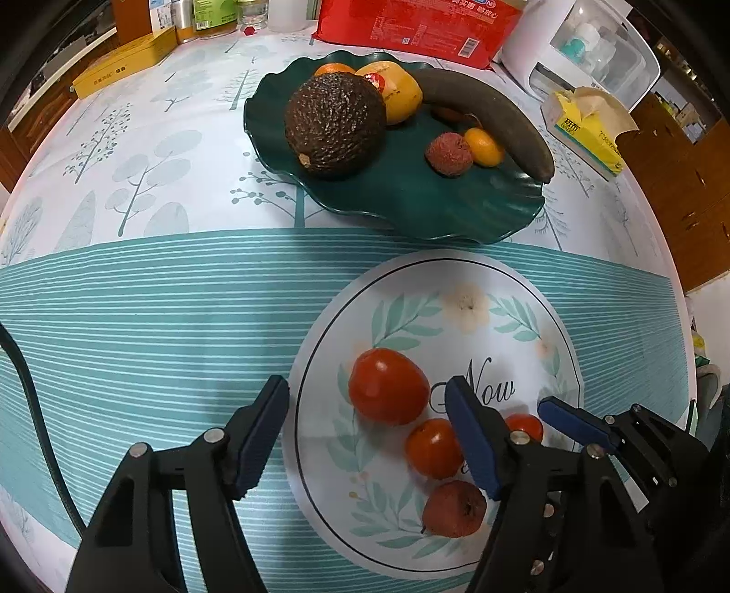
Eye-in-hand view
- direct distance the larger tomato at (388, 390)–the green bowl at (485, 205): 14.1 centimetres
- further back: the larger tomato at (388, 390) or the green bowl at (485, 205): the green bowl
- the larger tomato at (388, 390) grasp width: 3.5 centimetres
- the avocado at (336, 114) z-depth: 11.8 centimetres
